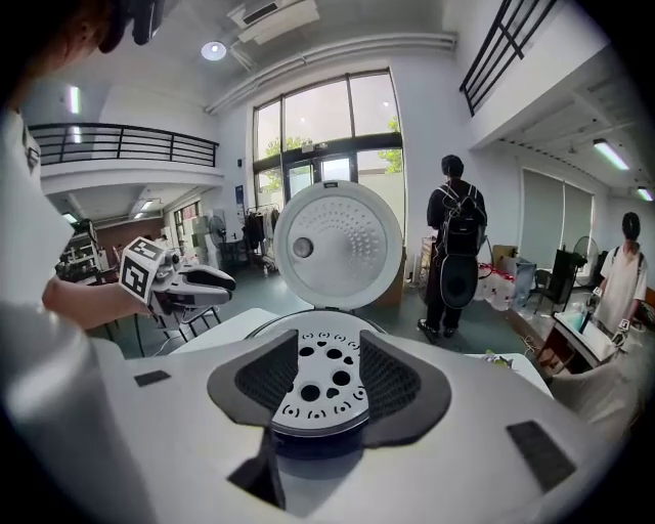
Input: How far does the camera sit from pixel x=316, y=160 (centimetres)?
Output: About 295 centimetres
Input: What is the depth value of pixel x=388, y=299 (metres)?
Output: About 1.93 metres
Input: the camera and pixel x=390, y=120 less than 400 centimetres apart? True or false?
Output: True
